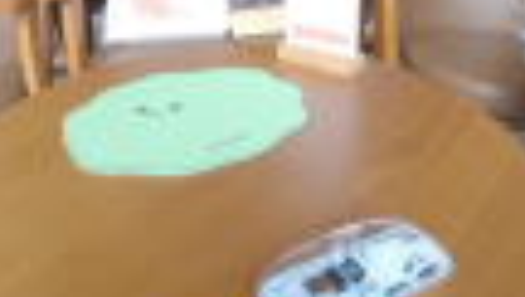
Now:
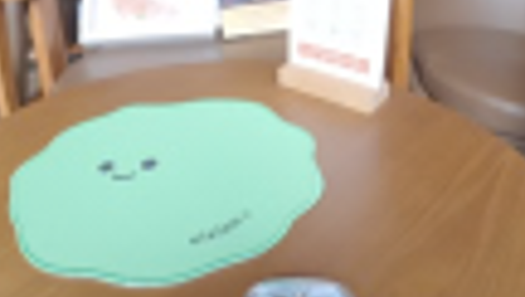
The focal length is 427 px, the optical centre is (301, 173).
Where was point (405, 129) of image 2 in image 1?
[376, 85]
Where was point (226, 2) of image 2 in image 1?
[235, 7]
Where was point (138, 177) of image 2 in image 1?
[167, 115]
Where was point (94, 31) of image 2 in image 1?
[118, 31]
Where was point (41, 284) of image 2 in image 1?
[90, 180]
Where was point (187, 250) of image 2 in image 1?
[203, 154]
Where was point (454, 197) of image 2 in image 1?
[409, 125]
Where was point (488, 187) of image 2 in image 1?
[438, 121]
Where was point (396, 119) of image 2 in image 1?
[369, 79]
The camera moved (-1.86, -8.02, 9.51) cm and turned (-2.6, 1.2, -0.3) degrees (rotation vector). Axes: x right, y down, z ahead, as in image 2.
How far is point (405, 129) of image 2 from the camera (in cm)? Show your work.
Same point in image 1: (376, 85)
Lens distortion: small
Corrected for the turn = (376, 85) rotated by (2.6, -1.2, 0.3) degrees = (368, 65)
Disparity in y = 65 − 129 = -64 px
Pixels from centre = 65 − 173 = -108 px
Depth = (focal length × move down − pixels from centre × move ahead) / disparity = (427 × (-8.02) − (-108) × 9.51) / (-64) = (-3424.54 − (-1027.08)) / (-64) = -2397.46 / (-64) = 37.5 cm
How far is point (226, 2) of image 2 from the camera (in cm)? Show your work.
Same point in image 1: (235, 7)
Lens distortion: too large to triangulate
Estimated depth ≈ 83.5 cm
